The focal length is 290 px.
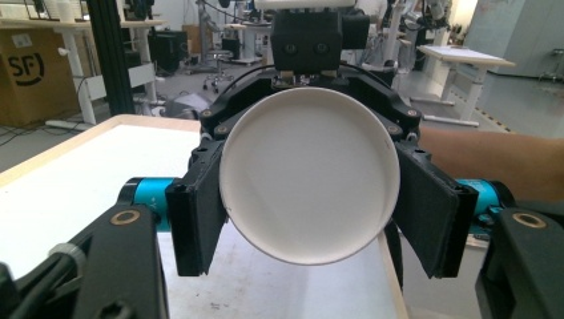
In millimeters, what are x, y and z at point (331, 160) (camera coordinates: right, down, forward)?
(16, 0, 91)

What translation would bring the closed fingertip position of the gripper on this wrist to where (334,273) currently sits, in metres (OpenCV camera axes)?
(0.045, 0.111, 0.186)

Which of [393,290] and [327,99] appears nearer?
[327,99]

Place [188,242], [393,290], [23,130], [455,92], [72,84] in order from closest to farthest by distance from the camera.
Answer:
1. [188,242]
2. [393,290]
3. [23,130]
4. [72,84]
5. [455,92]

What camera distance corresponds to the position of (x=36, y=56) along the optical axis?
1.966 meters

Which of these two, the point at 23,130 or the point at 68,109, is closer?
the point at 23,130

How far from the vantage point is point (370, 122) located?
0.298ft

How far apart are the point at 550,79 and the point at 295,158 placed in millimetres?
6308

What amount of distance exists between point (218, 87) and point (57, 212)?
3.007m

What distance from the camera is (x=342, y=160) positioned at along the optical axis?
0.300 feet

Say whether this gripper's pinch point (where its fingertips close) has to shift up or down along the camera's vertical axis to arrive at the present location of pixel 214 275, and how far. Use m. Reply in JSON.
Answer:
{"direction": "down", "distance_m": 0.108}

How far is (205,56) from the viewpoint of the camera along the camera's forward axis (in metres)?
3.967

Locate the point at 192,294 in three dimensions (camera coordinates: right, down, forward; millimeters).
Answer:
(-83, 124, 265)

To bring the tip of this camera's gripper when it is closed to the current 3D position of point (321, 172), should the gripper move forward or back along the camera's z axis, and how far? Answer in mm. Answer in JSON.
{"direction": "back", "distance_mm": 23}

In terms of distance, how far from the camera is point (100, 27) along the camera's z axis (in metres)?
1.175

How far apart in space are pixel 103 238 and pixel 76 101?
109.49 inches

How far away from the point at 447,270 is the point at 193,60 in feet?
14.053

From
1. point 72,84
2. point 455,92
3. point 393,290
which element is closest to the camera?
point 393,290

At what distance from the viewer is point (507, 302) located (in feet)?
0.209

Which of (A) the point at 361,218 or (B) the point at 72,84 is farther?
(B) the point at 72,84

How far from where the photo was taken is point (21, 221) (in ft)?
1.098

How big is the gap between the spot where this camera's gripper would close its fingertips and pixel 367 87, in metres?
0.092

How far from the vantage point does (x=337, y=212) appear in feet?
0.291

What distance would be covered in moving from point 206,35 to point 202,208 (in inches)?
176.58

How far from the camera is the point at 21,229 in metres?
0.323

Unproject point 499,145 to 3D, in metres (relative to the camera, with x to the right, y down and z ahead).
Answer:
(0.208, -0.013, 0.274)

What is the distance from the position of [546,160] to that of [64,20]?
2441mm
